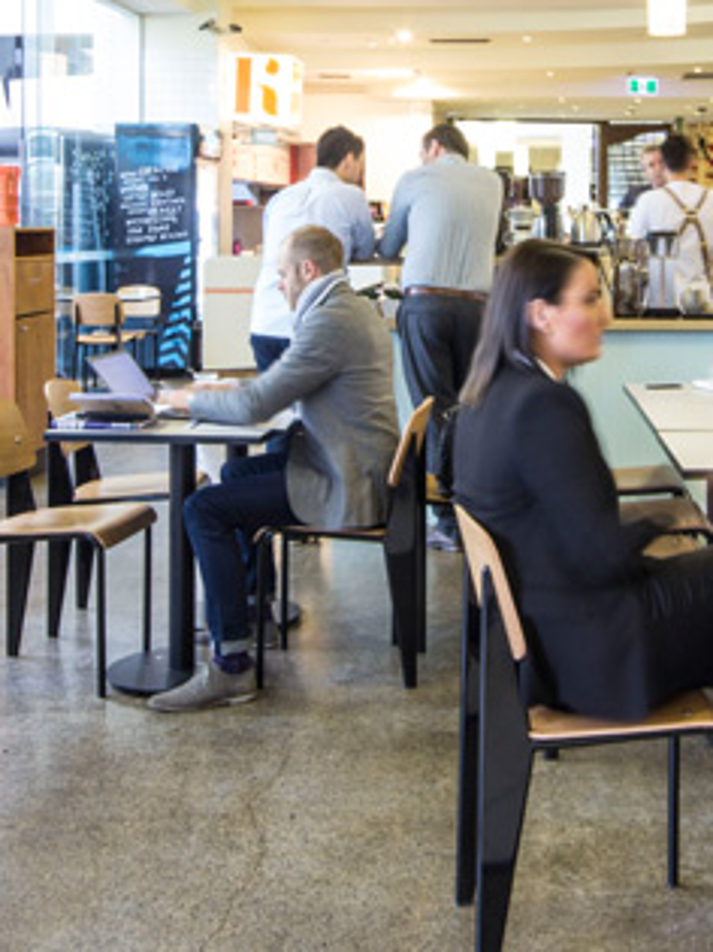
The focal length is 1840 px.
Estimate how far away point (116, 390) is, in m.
4.637
